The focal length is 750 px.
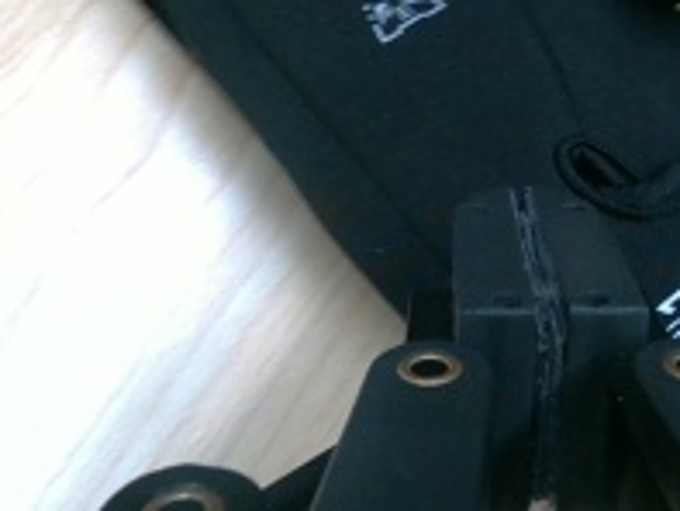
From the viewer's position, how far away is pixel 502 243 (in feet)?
0.31

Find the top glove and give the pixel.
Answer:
(512,56)

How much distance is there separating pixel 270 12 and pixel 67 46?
47 mm

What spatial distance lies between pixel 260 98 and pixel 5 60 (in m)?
0.06

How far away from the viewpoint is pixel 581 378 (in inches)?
3.20

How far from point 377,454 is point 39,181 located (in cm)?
11.1

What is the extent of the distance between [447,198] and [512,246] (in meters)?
0.03

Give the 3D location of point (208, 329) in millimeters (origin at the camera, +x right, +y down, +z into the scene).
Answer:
(-23, 14, 142)

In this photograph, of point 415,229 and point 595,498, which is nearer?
point 595,498

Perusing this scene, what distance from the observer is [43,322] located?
14.2cm

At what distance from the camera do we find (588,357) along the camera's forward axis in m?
0.08

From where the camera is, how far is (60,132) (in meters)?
0.16

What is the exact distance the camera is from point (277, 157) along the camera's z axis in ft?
0.46

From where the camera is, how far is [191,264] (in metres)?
0.15

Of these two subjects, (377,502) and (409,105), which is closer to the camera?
(377,502)

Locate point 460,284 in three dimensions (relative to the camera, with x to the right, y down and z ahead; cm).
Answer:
(1.4, 0.3, 8.7)

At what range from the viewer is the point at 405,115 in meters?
0.13
